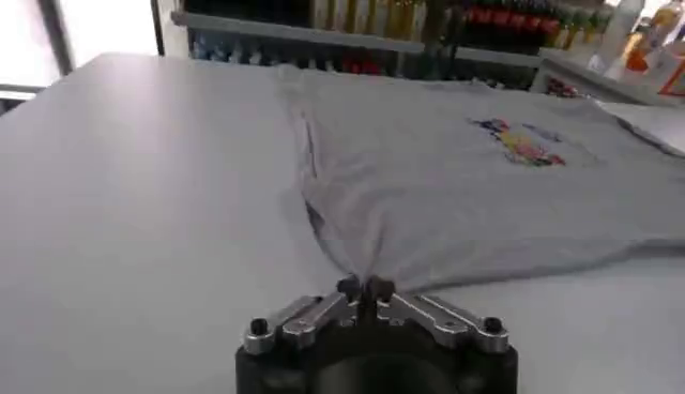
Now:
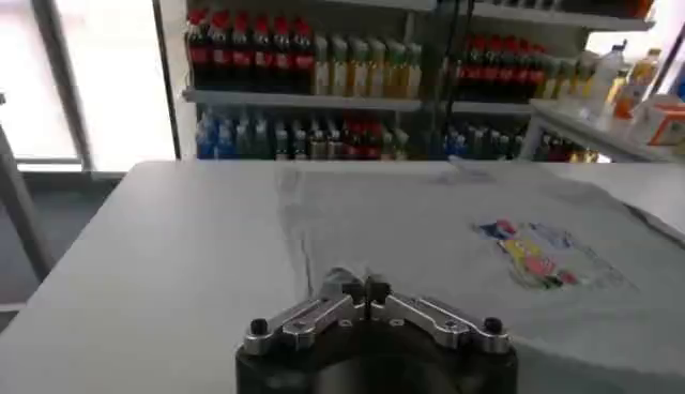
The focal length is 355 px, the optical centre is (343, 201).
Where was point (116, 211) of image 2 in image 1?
[72, 86]
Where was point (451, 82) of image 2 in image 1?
[457, 27]
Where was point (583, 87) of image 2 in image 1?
[598, 38]
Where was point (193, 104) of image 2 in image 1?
[184, 29]
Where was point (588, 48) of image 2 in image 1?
[607, 2]
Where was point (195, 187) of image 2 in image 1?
[165, 77]
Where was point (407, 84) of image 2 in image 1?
[410, 24]
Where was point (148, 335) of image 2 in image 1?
[86, 186]
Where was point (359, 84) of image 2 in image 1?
[360, 18]
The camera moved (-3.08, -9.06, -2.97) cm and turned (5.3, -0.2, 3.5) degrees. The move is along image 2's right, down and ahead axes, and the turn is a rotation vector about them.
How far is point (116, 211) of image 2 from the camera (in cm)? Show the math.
Match in image 1: (72, 86)
Lens distortion: small
Corrected for the turn = (72, 86) rotated by (-5.3, 0.2, -3.5) degrees = (75, 138)
Shift in y = 138 - 211 = -73 px
Pixels from centre = 138 - 201 = -63 px
Depth = (focal length × move down - pixels from centre × move ahead) / shift = (355 × (-9.06) - (-63) × (-2.97)) / (-73) = (-3216.3 - 187.11) / (-73) = -3403.41 / (-73) = 46.6 cm
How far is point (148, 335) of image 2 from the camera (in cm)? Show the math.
Match in image 1: (86, 186)
Lens distortion: small
Corrected for the turn = (86, 186) rotated by (-5.3, 0.2, -3.5) degrees = (88, 235)
Shift in y = 235 - 335 = -100 px
Pixels from centre = 235 - 201 = 34 px
Depth = (focal length × move down - pixels from centre × move ahead) / shift = (355 × (-9.06) - 34 × (-2.97)) / (-100) = (-3216.3 - (-100.98)) / (-100) = -3115.32 / (-100) = 31.2 cm
